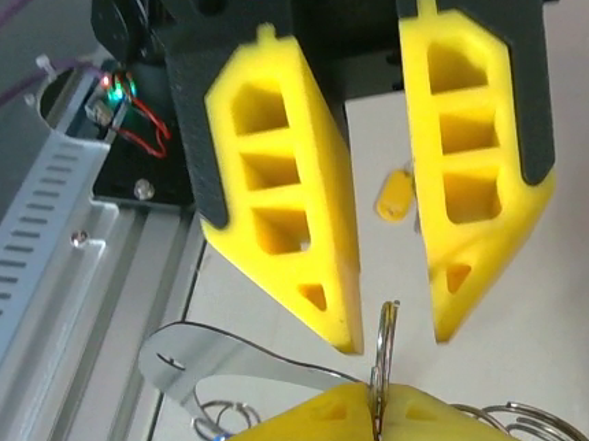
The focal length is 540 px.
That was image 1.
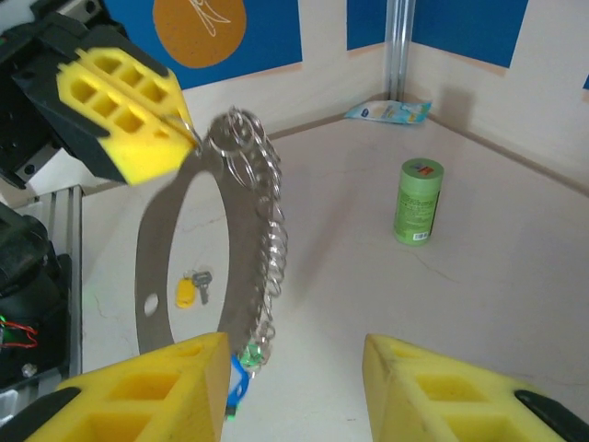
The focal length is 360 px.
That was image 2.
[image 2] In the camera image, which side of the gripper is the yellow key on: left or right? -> Left.
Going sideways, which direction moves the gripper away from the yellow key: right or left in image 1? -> Left.
